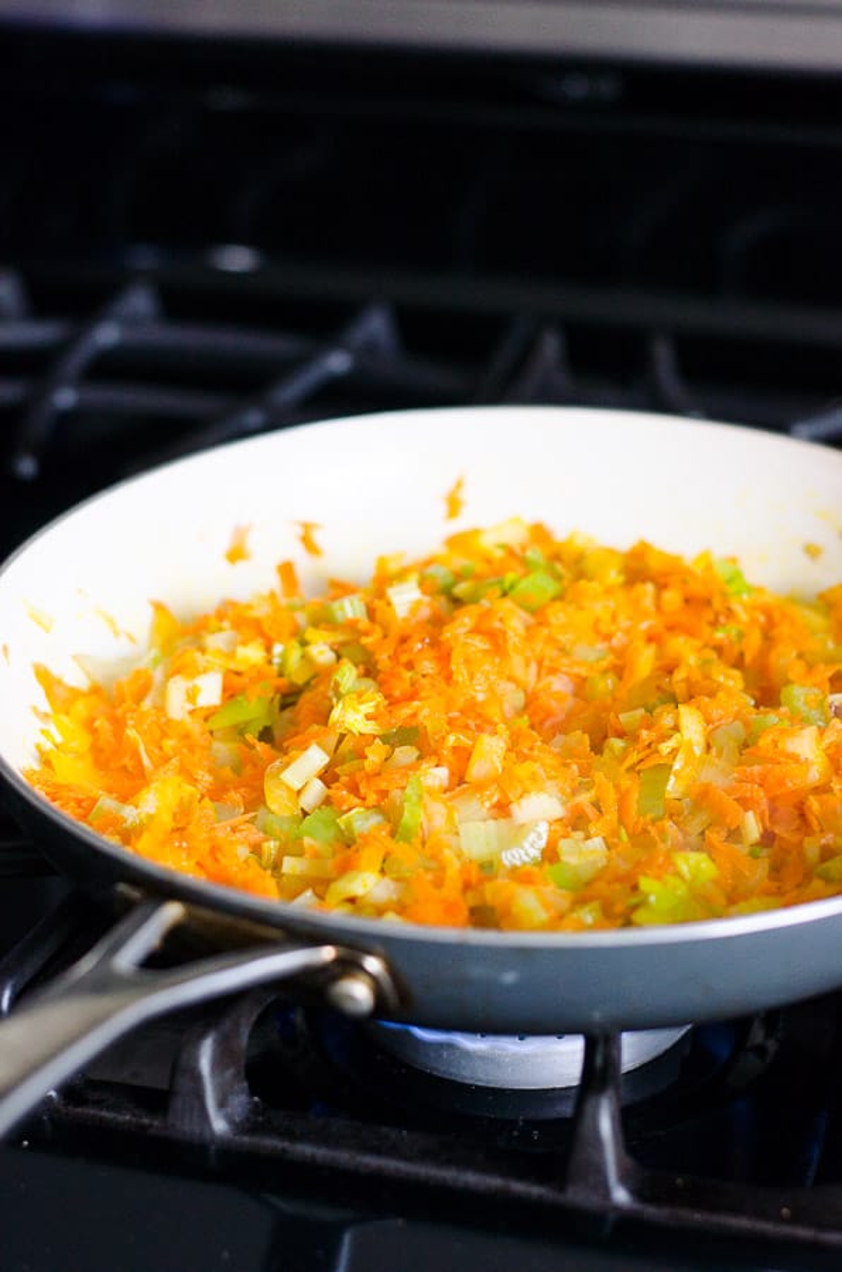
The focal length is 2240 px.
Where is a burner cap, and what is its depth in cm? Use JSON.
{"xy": [513, 1055], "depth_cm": 65.2}
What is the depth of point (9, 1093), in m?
0.524
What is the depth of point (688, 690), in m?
0.747
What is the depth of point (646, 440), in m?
0.862
